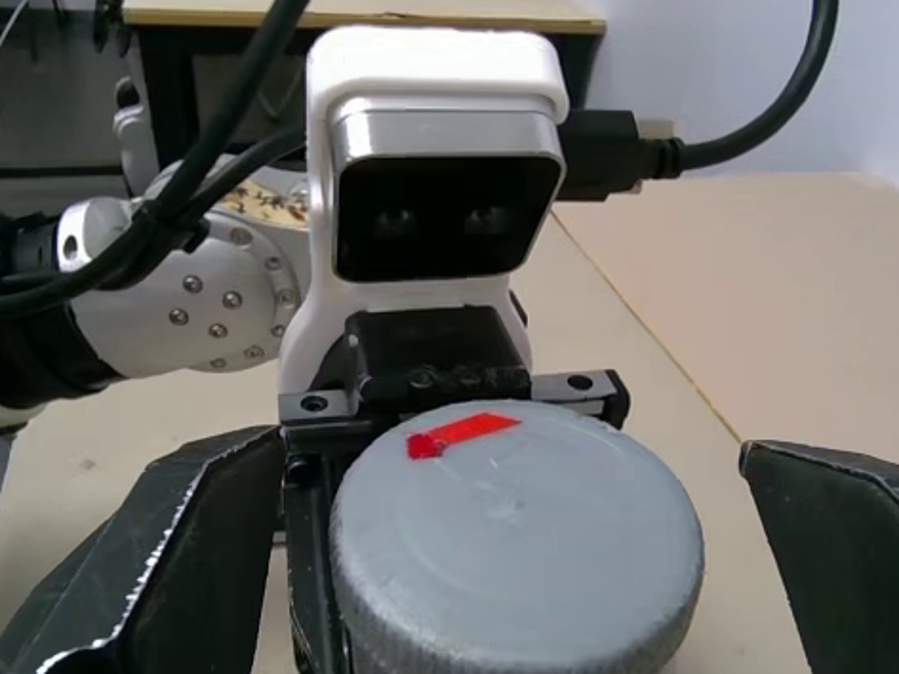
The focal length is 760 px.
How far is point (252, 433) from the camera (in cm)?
9.1
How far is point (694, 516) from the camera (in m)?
0.097
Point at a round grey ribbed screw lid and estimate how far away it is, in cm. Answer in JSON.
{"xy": [515, 551], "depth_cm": 8.8}
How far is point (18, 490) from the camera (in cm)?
35.0
